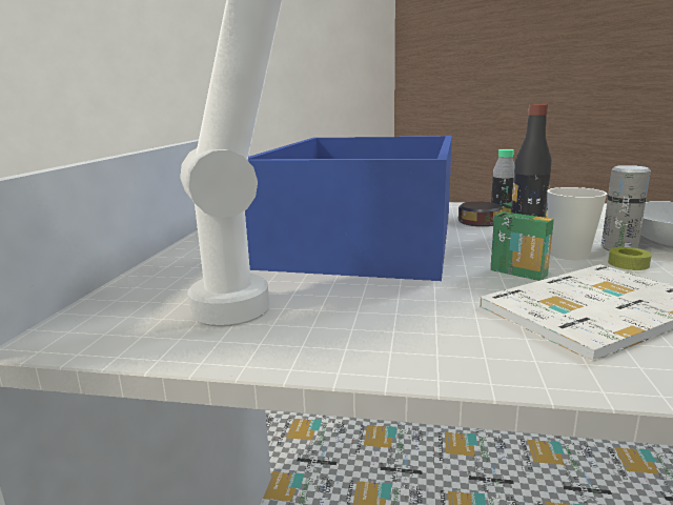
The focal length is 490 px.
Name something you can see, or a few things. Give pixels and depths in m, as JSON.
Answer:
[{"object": "can", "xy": [625, 206], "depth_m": 0.770}, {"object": "cup", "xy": [574, 220], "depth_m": 0.743}, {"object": "book", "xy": [598, 309], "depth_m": 0.562}]

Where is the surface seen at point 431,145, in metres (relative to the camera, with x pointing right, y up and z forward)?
(0.198, 0.222, 1.019)

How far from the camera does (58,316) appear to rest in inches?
24.32

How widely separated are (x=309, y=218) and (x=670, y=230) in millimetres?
566

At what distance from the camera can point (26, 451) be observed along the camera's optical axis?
58.6cm

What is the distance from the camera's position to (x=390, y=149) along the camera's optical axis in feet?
3.417

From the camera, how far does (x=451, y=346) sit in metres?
0.516

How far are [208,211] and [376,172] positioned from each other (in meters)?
0.247

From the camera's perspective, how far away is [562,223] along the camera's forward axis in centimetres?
75.5

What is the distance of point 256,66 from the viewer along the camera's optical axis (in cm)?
52.8

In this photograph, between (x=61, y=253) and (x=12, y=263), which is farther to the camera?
(x=61, y=253)

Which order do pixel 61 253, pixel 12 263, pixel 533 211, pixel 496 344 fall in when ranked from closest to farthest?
pixel 496 344, pixel 12 263, pixel 61 253, pixel 533 211

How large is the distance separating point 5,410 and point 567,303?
0.659m

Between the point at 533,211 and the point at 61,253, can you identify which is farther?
the point at 533,211

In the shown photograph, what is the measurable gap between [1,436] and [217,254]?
1.035ft

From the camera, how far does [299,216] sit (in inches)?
28.30

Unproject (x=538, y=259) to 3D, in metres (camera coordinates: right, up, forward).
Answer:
(0.280, -0.009, 0.680)

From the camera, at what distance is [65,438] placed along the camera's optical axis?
65.1 cm
